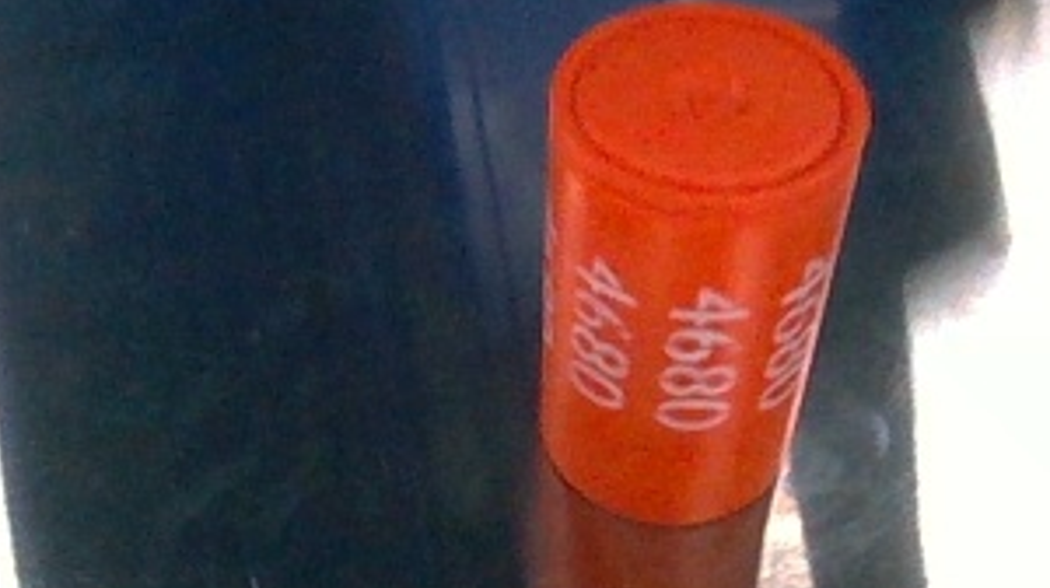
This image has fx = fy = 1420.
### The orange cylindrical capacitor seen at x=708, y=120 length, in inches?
I'd put the orange cylindrical capacitor seen at x=708, y=120 at 3.7 in.

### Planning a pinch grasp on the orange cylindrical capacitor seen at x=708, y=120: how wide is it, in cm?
roughly 4.5 cm

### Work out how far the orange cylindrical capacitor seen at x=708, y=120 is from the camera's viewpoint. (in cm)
I'd estimate 21.8 cm.

